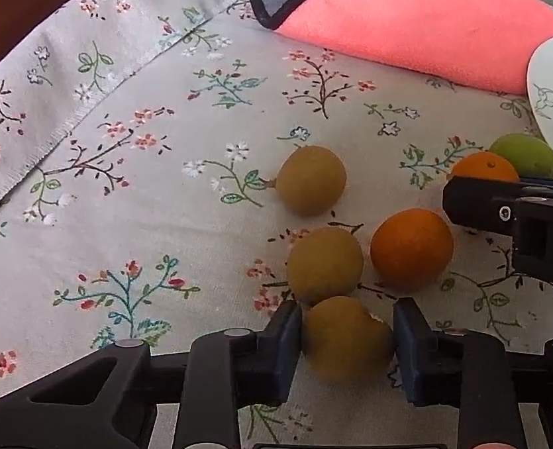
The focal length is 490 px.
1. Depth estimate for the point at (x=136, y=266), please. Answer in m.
0.196 metres
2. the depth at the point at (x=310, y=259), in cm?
17.7 centimetres
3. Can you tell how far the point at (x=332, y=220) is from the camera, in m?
0.210 metres
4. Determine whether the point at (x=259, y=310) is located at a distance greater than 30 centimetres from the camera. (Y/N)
N
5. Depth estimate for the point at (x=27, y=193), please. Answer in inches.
8.6 inches
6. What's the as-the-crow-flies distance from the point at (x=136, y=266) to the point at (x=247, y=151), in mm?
76 millimetres
